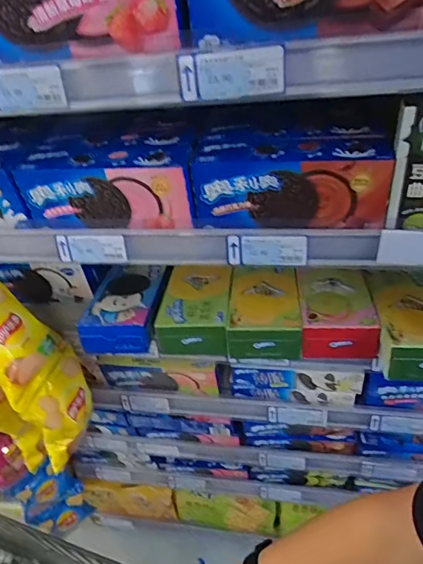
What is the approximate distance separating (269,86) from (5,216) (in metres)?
0.380

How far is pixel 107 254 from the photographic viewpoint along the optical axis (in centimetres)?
56.3

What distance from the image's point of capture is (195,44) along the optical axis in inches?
15.41

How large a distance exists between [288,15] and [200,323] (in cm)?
36.6

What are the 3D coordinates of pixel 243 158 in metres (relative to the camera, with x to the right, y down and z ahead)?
(0.035, -0.134, 0.477)

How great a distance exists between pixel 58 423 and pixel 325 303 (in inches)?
16.57

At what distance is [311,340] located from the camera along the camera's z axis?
0.569 metres

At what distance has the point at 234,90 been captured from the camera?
1.286 feet

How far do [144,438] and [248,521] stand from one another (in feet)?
1.363

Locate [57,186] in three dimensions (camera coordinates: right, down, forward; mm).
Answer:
(-184, -114, 525)

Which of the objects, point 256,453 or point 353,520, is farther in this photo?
point 256,453

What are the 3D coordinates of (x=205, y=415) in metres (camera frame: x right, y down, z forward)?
(-0.010, 0.250, 0.824)

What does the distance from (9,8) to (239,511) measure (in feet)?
3.699

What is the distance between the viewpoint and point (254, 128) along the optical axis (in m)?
0.509

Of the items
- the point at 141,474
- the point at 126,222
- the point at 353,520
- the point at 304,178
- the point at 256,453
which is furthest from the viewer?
the point at 141,474

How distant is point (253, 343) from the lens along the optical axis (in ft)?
1.889

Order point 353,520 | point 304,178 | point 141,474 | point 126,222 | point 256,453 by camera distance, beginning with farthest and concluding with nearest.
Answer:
point 141,474 → point 256,453 → point 126,222 → point 304,178 → point 353,520

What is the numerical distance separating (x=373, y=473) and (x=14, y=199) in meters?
0.798

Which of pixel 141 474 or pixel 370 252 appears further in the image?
pixel 141 474

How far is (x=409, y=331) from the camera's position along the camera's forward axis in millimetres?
530

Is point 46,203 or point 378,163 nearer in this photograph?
point 378,163

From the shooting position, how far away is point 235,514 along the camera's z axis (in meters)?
1.129

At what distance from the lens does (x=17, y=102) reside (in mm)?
440
